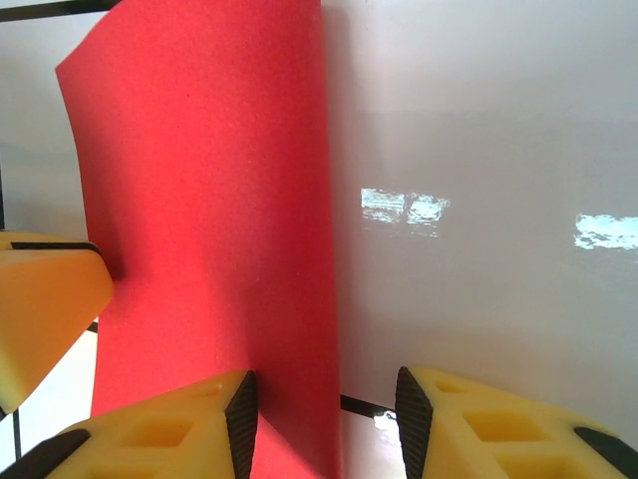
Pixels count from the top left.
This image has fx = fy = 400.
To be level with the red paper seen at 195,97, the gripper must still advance 0.04 metres.
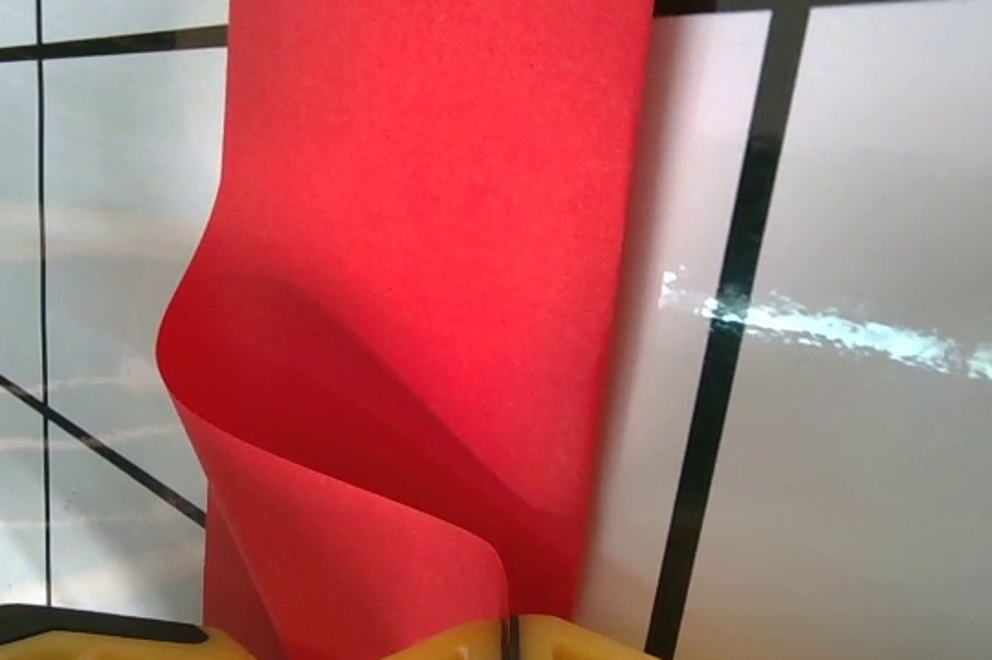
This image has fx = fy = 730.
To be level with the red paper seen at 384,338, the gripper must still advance 0.04 metres.
